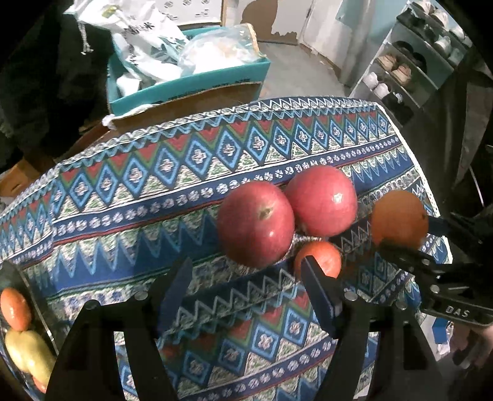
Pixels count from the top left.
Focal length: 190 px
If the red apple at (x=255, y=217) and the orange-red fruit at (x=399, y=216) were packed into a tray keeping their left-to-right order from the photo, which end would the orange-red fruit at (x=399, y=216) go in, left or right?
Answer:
right
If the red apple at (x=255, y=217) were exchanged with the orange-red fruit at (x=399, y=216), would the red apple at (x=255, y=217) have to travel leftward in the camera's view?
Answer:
no
